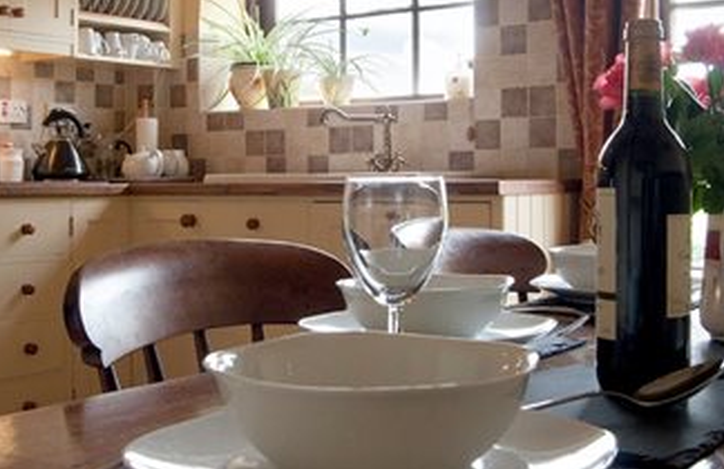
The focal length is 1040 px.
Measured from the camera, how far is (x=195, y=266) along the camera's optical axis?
135 cm

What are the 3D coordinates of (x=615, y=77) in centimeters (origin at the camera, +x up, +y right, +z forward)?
(19, 30, 123)

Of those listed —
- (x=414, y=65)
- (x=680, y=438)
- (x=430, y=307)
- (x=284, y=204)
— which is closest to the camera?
(x=680, y=438)

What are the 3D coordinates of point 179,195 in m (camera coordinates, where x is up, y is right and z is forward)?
(0.14, -0.66, 3.71)

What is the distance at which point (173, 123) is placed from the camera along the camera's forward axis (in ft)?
15.3

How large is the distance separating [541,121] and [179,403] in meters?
2.96

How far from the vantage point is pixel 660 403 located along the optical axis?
82 cm

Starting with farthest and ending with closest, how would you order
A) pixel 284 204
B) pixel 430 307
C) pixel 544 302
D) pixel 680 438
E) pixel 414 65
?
pixel 414 65, pixel 284 204, pixel 544 302, pixel 430 307, pixel 680 438

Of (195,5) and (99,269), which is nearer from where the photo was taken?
(99,269)

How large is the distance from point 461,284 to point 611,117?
7.68ft

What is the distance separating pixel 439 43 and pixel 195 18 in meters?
1.11

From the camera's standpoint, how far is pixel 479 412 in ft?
1.68

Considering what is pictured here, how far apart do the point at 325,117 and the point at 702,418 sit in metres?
3.43

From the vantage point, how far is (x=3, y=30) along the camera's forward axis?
374cm

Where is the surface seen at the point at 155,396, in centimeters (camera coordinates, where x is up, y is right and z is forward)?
(-14, -18, 89)

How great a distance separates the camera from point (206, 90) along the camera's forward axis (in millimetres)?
4606

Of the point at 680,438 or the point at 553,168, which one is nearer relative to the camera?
the point at 680,438

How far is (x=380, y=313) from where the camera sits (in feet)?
3.39

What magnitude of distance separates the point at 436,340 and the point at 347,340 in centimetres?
6

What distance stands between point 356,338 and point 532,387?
324 mm

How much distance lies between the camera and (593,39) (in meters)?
3.31

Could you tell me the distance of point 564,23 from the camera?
11.2 ft
